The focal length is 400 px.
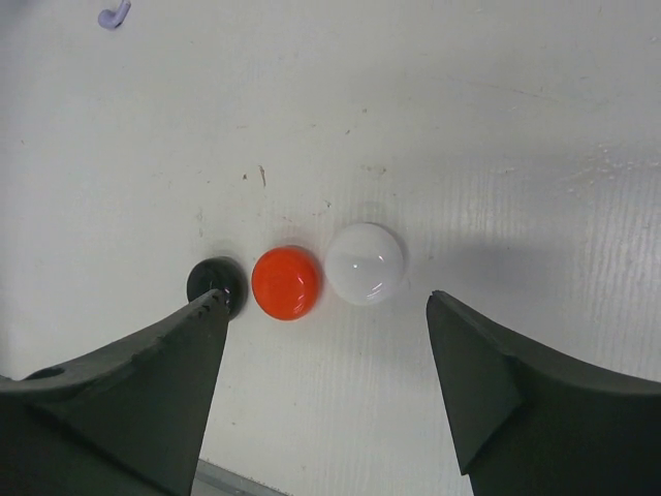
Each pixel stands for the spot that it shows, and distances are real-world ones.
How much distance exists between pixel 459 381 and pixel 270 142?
217mm

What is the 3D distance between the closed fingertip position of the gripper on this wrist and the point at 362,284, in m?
0.101

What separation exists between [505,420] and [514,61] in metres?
0.193

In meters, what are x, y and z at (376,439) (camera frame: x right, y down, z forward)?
(0.029, 0.122, 0.259)

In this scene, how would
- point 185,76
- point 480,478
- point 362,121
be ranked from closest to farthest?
point 480,478 → point 362,121 → point 185,76

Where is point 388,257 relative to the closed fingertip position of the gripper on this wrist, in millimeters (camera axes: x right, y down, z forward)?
(35, -13, 92)

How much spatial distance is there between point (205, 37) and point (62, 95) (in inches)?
7.35

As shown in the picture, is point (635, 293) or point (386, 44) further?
point (386, 44)

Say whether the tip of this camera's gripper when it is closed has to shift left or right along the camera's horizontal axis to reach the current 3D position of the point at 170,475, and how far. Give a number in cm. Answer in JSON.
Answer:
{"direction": "left", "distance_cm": 3.8}

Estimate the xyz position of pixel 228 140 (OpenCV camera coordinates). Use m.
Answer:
(-0.077, -0.082, 0.298)

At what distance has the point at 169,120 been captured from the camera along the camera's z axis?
0.325 meters

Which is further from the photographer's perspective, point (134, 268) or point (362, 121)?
point (134, 268)

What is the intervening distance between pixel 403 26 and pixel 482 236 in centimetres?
13.1

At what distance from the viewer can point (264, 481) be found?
0.995 ft

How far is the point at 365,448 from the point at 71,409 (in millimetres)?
237

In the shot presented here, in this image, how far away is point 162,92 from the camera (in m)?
0.326

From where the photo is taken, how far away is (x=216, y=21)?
0.297 metres

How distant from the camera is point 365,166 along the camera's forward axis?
9.88 inches

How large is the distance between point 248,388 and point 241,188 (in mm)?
150

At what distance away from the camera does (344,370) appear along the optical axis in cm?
26.6

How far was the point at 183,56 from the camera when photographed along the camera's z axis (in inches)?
12.36

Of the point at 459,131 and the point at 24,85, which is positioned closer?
the point at 459,131

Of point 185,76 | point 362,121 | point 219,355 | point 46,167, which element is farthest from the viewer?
point 46,167

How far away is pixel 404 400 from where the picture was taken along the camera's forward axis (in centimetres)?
24.9

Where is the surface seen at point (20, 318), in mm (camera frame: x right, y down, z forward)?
(-353, 77, 450)

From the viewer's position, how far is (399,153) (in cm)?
24.1

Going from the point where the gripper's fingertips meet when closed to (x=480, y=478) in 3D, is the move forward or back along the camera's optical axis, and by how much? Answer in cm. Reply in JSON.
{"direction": "back", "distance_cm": 5.0}
